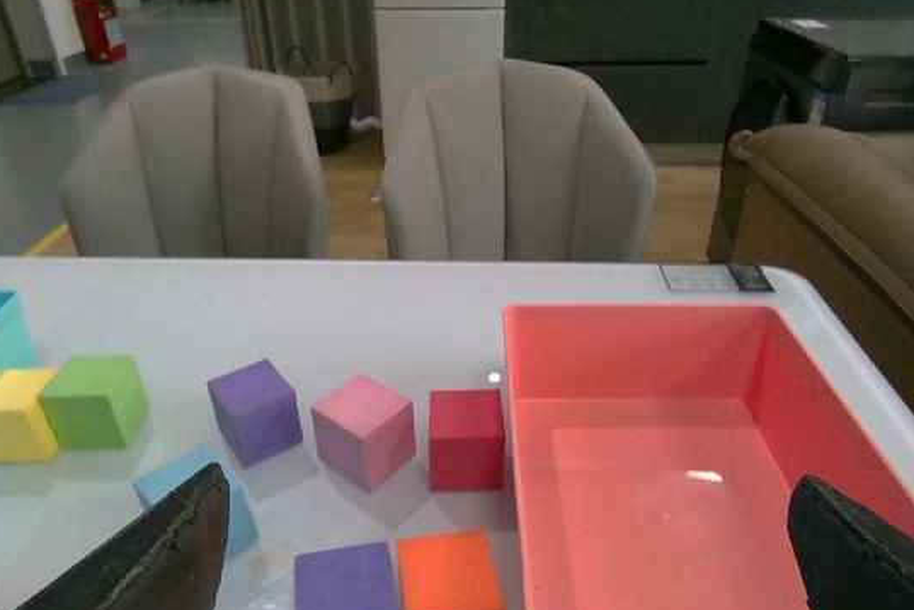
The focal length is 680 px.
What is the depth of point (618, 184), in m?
1.030
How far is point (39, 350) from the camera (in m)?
0.745
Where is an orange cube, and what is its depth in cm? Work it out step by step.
Location: (455, 607)
Opposite edges: (405, 608), (503, 598)
Size in the image = sqrt((503 - 405)^2 + (608 - 598)^2) = 99 px
Actual size ≈ 5.9 cm
Distance from the camera = focal length * actual size / size in the image = 680 * 5.9 / 99 = 40.5 cm
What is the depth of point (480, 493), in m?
0.565
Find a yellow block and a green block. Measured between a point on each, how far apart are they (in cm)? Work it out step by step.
Yellow block: pixel (4, 423), depth ≈ 56.8 cm
Green block: pixel (96, 402), depth ≈ 57.8 cm
Difference in the image plane ≈ 7.5 cm
Depth difference = 57.8 - 56.8 = 1.0 cm
Distance = sqrt(difference in the image plane^2 + depth difference^2) = sqrt(7.5^2 + 1.0^2) = 7.6 cm
